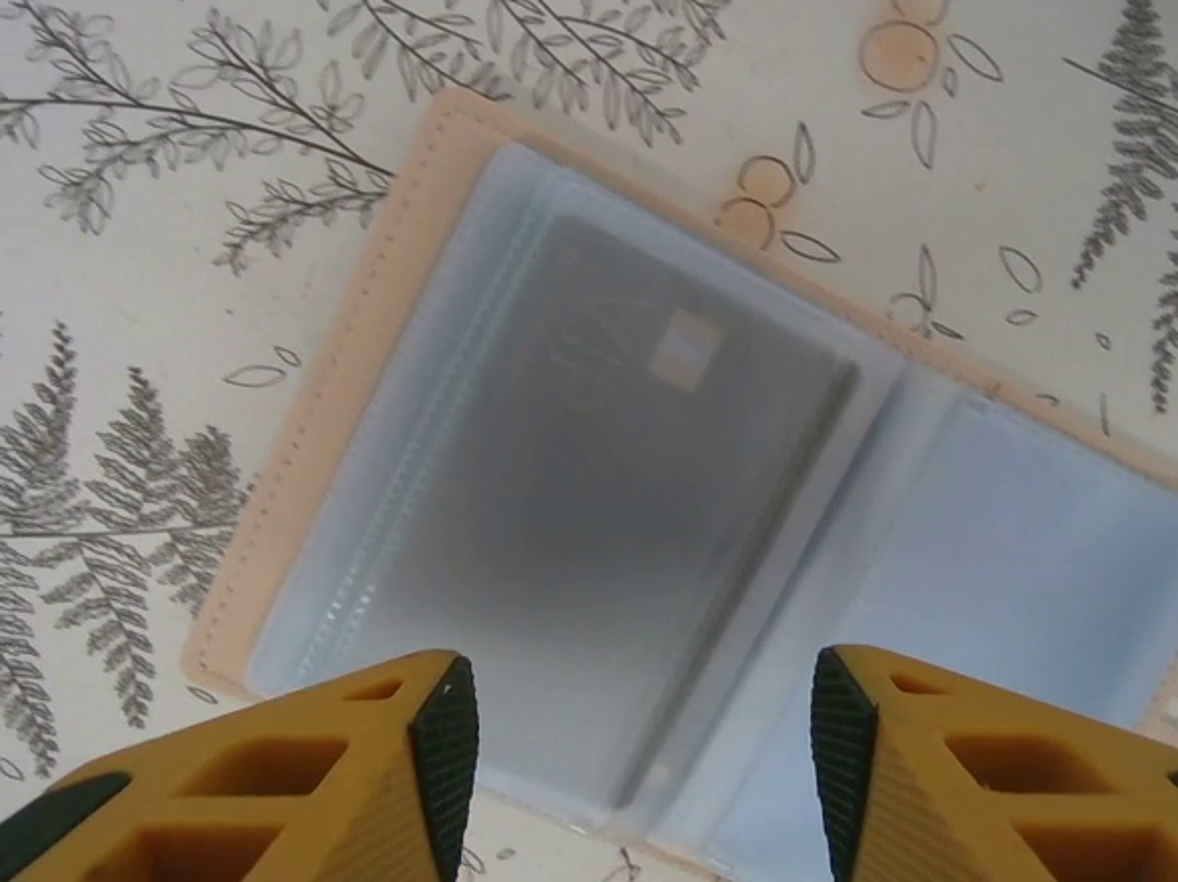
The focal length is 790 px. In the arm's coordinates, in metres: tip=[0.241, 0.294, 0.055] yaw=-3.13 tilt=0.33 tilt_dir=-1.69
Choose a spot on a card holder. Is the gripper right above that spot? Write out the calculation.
Card holder: pixel (591, 453)
Going straight down, the gripper lands at: (634, 564)
Gap right in the picture ~ -0.007 m
Gap up in the picture ~ 0.020 m
Picture right, in the arm's axes = (cos(yaw), sin(yaw)) = (cos(-3.13), sin(-3.13)) = (-1.000, -0.012)
Picture up, in the arm's axes = (-sin(yaw), cos(yaw)) = (0.012, -1.000)
Move = gap right * picture right + gap up * picture up = -0.007 * (-1.000, -0.012) + 0.020 * (0.012, -1.000) = (0.007, -0.020) m
Goal = tip + move = (0.241, 0.294) + (0.007, -0.020) = (0.248, 0.274) m
Distance to move = sqrt(0.007**2 + (-0.020)**2) = 0.021 m
Lined up (within 0.02 m)? 0.021 >= 0.02, so no
